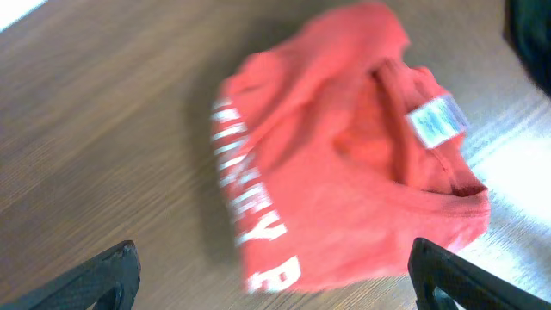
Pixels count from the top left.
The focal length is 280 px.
- How big is the sideways gap from the hand to the red fabric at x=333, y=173, and which way in cm? Reply in plain English.
- Taken left-right from the claw, the red fabric is located 4.7 cm right.
- Robot, how far forward along the approach axis is the red fabric from your fingertips in cm? Reply in plain English.
- Looking down the gripper's axis, the fingertips are behind the red fabric by 12.8 cm.
